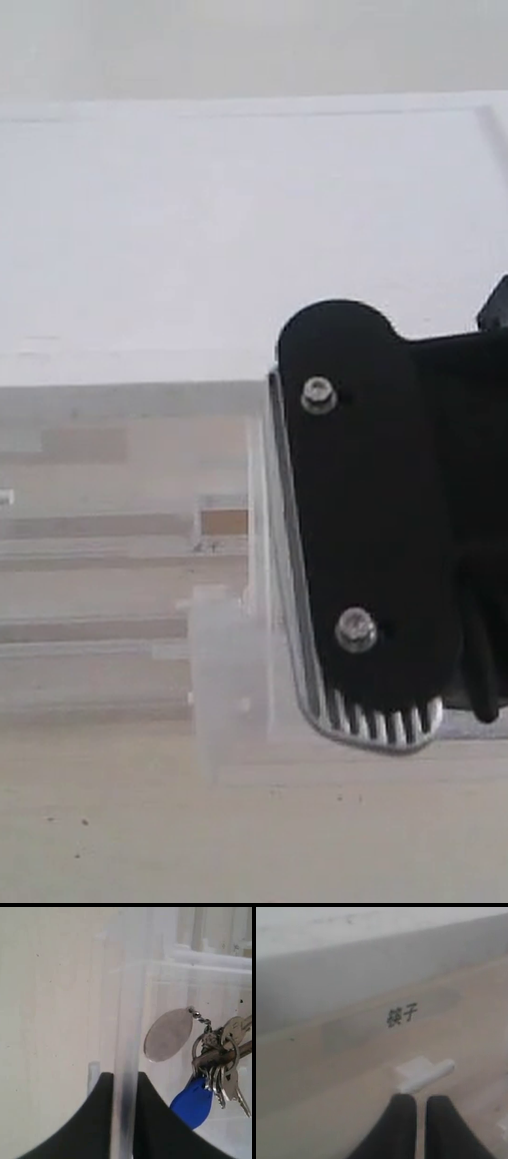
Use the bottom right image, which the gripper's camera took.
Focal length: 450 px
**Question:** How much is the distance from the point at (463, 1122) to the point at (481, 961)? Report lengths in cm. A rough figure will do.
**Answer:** 6 centimeters.

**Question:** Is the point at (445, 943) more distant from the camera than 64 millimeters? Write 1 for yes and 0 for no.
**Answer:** 1

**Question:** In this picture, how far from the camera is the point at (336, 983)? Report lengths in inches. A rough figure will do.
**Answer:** 4 inches.

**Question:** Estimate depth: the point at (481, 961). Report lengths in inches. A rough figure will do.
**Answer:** 5 inches.

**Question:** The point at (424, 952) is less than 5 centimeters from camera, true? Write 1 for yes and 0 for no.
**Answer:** 0

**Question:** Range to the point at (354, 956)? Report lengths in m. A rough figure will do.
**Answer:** 0.10 meters.

